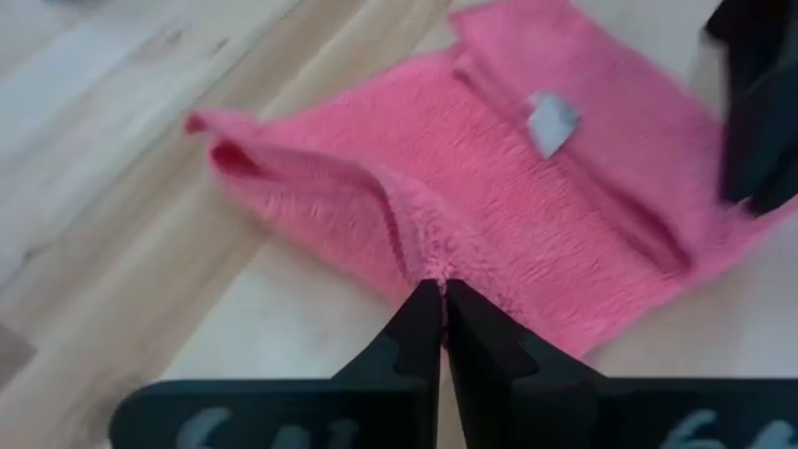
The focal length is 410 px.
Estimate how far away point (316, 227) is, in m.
0.153
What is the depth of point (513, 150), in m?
0.181
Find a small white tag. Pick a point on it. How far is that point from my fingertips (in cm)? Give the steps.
Where the fingertips would meet: pixel (440, 299), depth: about 11.0 cm
Small white tag: pixel (549, 121), depth: about 18.3 cm
Ahead = object depth - fingertip depth = 18.3 - 11.0 = 7.3 cm
Right of the fingertips: about 5.6 cm
Down from the fingertips: about -6.8 cm
Total distance = sqrt(ahead^2 + right^2 + down^2) = sqrt(7.3^2 + 5.6^2 + (-6.8)^2) = 11.4 cm
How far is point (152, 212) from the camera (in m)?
0.169
